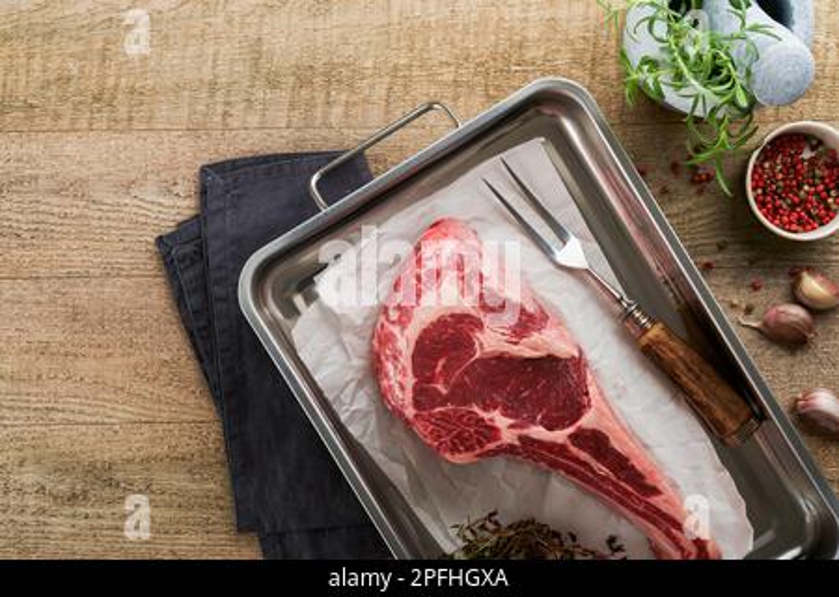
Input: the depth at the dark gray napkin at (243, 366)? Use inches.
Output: 31 in
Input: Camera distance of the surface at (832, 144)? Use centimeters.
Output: 78 cm
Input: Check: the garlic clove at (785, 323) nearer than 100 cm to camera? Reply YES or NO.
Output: YES
